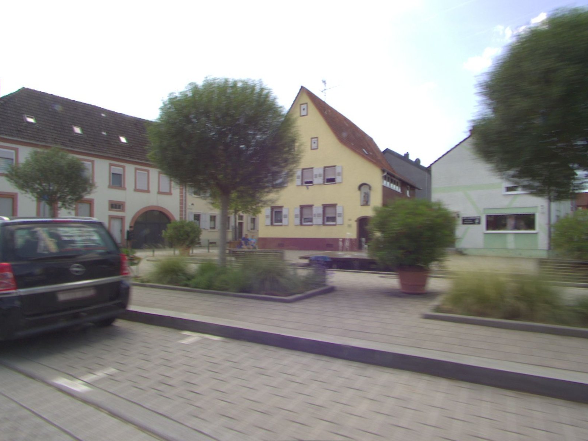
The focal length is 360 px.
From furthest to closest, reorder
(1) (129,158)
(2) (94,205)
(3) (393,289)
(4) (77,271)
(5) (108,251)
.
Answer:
1. (1) (129,158)
2. (2) (94,205)
3. (3) (393,289)
4. (5) (108,251)
5. (4) (77,271)

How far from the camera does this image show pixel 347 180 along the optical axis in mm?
27013

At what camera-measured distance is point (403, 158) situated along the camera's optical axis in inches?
1629

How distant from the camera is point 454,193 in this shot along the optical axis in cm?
2433

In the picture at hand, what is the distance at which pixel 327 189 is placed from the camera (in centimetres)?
2785

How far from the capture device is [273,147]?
781 centimetres

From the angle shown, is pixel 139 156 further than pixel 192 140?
Yes

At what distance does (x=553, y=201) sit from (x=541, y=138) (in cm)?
142

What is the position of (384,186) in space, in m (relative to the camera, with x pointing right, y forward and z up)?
(7.04, 27.78, 2.57)

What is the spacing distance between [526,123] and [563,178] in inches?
53.9

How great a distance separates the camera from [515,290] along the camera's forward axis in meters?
5.00

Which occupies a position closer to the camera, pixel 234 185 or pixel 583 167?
pixel 583 167

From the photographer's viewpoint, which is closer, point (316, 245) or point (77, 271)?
point (77, 271)

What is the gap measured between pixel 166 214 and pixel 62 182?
20.9m

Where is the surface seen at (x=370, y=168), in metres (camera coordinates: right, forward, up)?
(5.60, 26.14, 3.64)

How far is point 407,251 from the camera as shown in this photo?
7893 millimetres

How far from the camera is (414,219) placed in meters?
7.40

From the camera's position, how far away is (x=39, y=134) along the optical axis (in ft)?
83.7

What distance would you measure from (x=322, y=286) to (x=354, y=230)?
63.0 ft

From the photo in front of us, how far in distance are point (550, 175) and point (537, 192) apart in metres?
0.37

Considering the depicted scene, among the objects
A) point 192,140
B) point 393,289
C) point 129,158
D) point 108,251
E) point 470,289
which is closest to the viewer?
point 108,251

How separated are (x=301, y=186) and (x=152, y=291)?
72.6 feet

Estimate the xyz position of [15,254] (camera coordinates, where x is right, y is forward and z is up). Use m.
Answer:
(-3.10, 4.17, -0.37)
